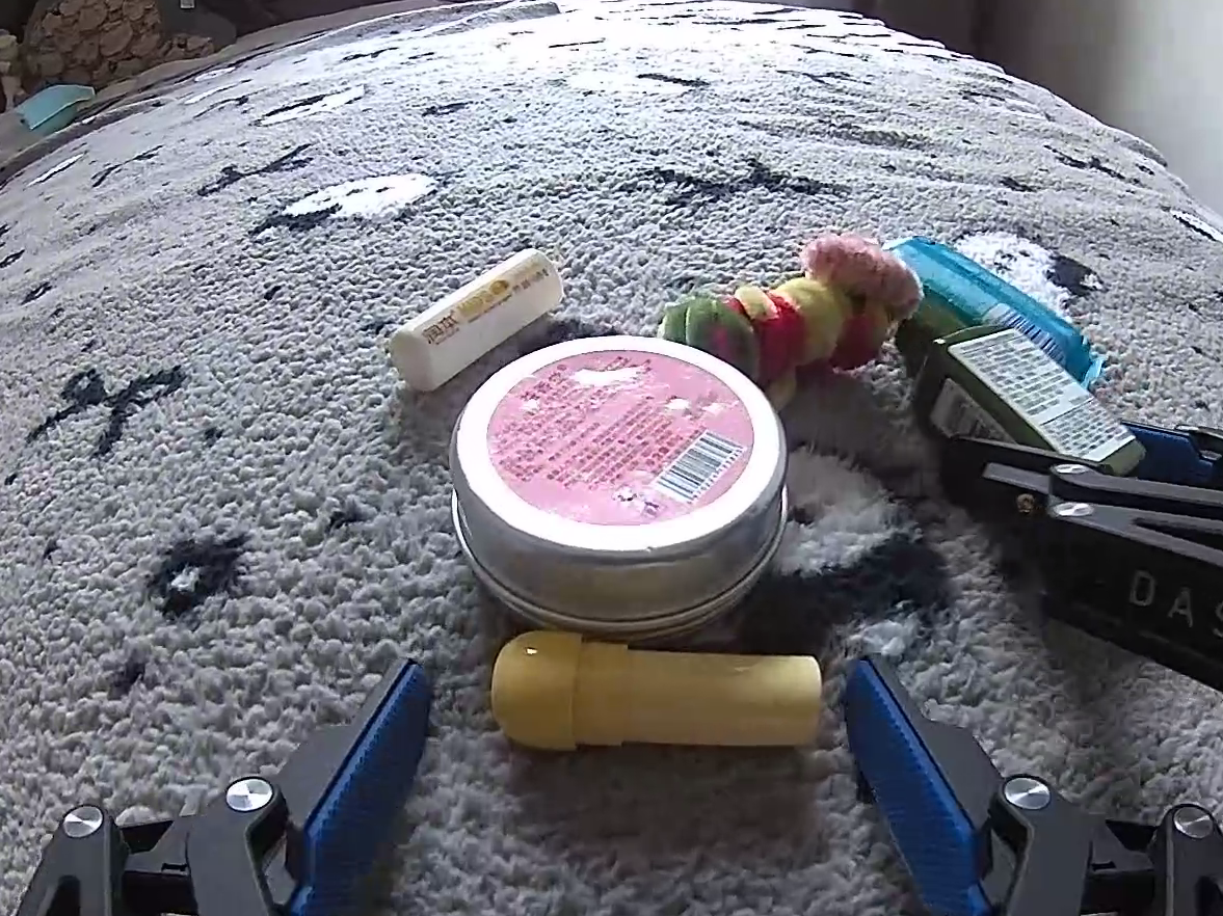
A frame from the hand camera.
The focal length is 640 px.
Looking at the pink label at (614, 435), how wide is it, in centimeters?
roughly 5.0 cm

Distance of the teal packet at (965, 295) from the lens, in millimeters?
Somewhere near 183 mm.

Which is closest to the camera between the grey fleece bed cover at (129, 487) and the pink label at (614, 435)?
Closer: the pink label

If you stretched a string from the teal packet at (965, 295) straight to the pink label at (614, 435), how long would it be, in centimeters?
Best guess: 13.8 cm.

